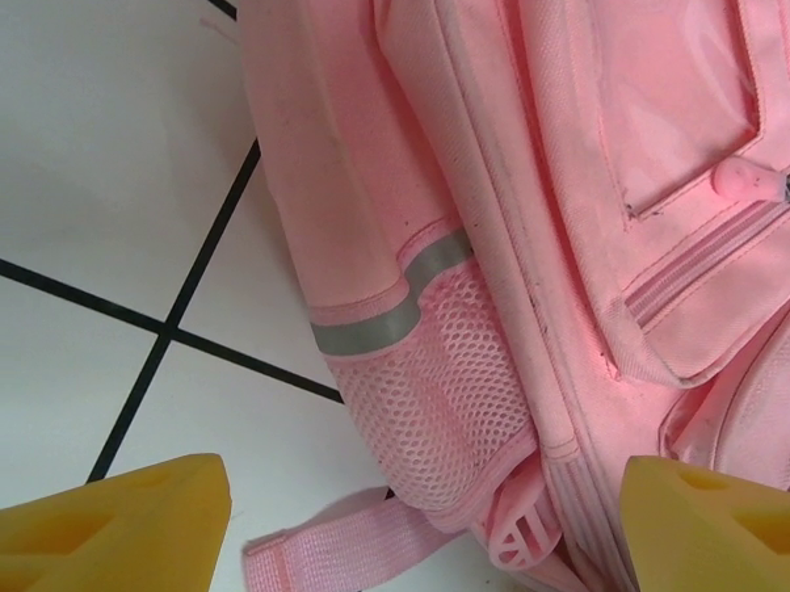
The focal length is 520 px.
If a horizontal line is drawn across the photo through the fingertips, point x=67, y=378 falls above it.
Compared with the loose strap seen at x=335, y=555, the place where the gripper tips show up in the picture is higher.
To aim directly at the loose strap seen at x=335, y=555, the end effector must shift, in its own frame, down.
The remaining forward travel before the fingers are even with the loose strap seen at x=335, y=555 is 5cm.
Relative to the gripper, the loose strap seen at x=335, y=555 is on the left.
